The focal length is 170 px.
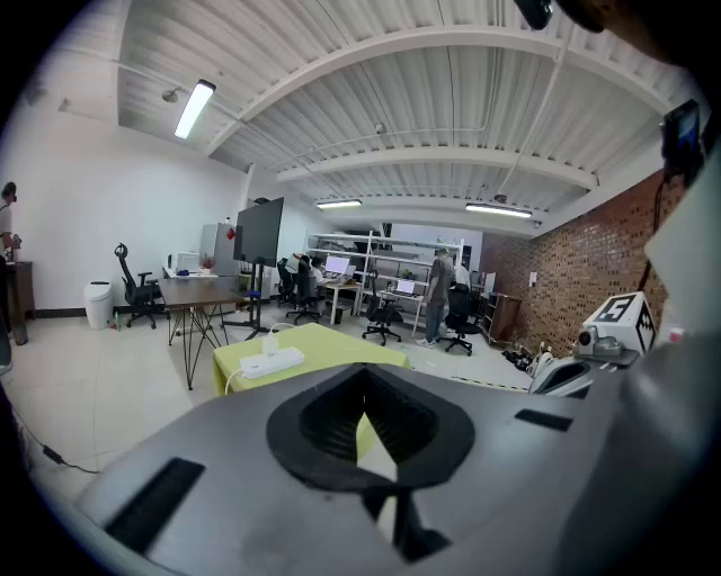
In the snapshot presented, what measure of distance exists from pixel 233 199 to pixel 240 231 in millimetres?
1316

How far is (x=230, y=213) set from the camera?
2.617 m

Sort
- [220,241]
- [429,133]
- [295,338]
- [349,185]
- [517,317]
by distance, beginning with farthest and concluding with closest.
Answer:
1. [349,185]
2. [517,317]
3. [220,241]
4. [429,133]
5. [295,338]

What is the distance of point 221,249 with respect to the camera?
2208mm

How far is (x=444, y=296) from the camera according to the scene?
2.496 m

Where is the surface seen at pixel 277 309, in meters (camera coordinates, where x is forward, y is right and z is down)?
(3.268, -1.714, 0.535)

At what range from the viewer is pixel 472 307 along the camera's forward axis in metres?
6.117

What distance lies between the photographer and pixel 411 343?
2689 millimetres

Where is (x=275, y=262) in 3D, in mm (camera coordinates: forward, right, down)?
(1589, -857, -214)

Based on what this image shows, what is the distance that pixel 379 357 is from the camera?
738mm

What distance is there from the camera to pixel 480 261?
6.633m

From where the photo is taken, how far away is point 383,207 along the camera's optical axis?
396.7 centimetres

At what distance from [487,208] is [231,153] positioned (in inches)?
184.86

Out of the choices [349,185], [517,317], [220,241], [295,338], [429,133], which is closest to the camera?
[295,338]

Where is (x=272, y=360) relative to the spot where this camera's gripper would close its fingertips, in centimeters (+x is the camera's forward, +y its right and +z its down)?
(39.6, -30.7, 20.5)

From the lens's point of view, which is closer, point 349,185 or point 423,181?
point 423,181

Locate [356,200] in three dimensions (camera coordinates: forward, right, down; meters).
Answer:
(3.290, -0.094, -1.718)

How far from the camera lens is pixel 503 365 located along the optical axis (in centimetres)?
208.9

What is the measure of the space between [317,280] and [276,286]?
63.21 inches

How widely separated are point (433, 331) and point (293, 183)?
4350 millimetres

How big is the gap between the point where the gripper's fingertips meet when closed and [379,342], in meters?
2.617

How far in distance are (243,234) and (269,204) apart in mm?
699

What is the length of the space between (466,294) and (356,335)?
207.6cm

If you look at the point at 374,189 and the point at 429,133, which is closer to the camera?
the point at 429,133

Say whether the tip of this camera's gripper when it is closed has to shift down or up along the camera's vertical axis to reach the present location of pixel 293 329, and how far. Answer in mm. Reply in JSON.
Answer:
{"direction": "down", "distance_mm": 193}

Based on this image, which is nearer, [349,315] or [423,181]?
[423,181]

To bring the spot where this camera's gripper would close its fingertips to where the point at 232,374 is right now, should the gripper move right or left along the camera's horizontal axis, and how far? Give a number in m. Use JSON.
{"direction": "left", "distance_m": 0.410}
